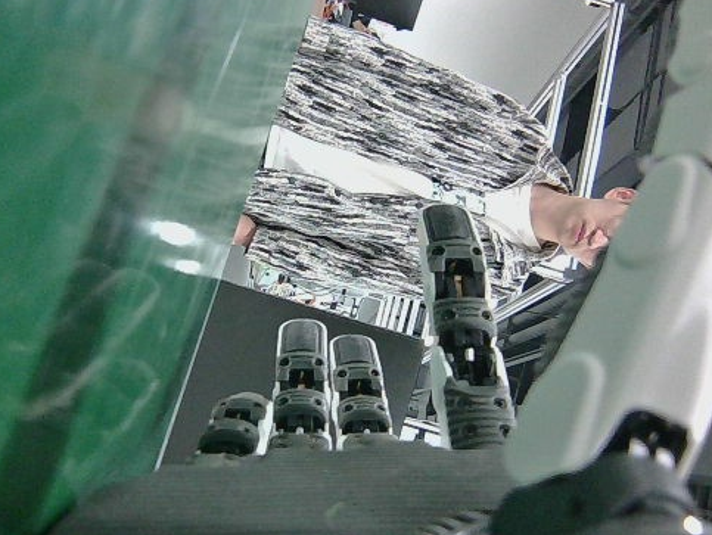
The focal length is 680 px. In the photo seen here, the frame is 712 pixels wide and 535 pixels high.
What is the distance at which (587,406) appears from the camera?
0.085m

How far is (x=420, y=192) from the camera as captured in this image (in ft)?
4.635

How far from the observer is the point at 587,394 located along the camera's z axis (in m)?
0.086

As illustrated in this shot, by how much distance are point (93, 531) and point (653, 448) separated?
7.5cm

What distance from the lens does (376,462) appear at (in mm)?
109

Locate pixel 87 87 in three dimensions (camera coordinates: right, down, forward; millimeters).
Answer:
(-29, -20, 73)

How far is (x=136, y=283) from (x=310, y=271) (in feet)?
4.336

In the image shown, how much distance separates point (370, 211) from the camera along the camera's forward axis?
139.0 cm

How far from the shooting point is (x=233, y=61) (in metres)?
0.154

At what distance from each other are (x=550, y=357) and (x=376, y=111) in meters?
1.362

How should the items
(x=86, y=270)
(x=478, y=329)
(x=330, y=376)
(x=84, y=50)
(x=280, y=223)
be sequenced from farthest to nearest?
(x=280, y=223), (x=330, y=376), (x=478, y=329), (x=86, y=270), (x=84, y=50)

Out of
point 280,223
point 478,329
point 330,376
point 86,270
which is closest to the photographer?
point 86,270

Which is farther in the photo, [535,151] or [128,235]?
[535,151]

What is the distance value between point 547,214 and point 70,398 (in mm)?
1407

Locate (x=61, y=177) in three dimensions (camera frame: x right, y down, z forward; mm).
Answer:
(-32, -10, 74)

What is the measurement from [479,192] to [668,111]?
1362mm

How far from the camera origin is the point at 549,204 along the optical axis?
4.703 feet

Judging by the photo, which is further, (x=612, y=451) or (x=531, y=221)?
(x=531, y=221)

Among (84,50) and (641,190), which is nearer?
(84,50)

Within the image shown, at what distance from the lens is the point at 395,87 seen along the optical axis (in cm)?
143.3

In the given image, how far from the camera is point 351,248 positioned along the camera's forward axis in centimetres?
141.8

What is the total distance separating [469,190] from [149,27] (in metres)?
1.375

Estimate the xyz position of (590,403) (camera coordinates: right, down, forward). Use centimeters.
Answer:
(2.9, 1.7, 8.5)
